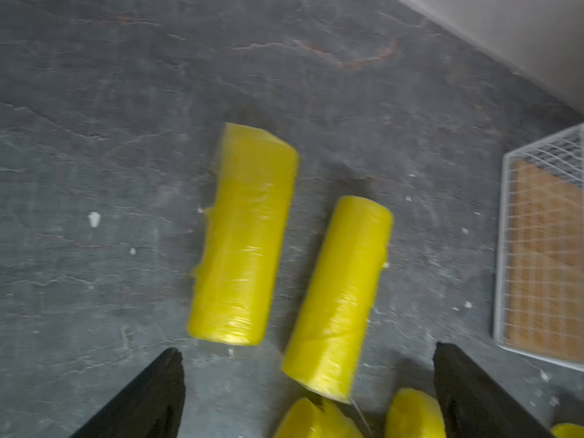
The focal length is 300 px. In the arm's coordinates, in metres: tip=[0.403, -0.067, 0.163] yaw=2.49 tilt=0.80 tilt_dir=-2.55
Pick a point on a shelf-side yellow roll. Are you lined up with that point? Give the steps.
Shelf-side yellow roll: pixel (337, 293)
Going straight down, the gripper lands at: (258, 327)
Error right in the image ≈ 0.054 m
Error up in the image ≈ 0.020 m
Image right, in the arm's axes = (cos(yaw), sin(yaw)) = (cos(2.49), sin(2.49)) = (-0.795, 0.606)
Image up, in the arm's axes = (-sin(yaw), cos(yaw)) = (-0.606, -0.795)
Move = error right × image right + error up × image up = 0.054 × (-0.795, 0.606) + 0.020 × (-0.606, -0.795) = (-0.055, 0.017) m
Target = tip + move = (0.403, -0.067) + (-0.055, 0.017) = (0.348, -0.050) m
Length of the move = √((-0.055)² + 0.017²) = 0.058 m
Lined up (within 0.02 m)? 0.058 ≥ 0.02, so no
